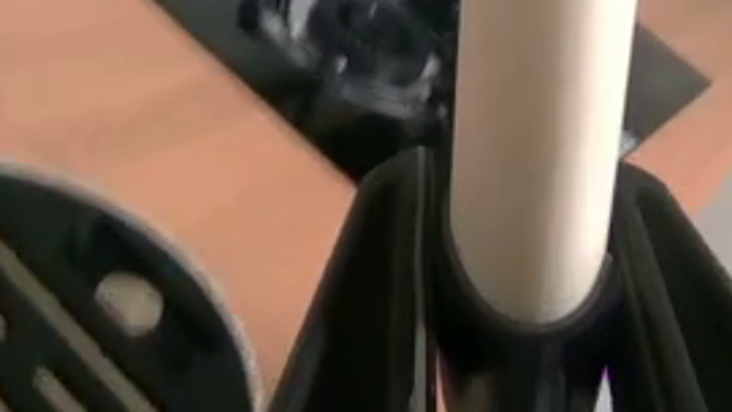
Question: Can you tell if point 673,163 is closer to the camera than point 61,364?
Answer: no

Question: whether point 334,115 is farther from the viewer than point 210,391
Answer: yes

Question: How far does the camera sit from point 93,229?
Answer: approximately 24.9 cm

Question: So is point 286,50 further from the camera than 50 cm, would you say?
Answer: yes

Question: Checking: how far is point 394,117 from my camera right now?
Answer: approximately 73.6 cm

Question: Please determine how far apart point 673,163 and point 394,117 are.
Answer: approximately 30.9 cm

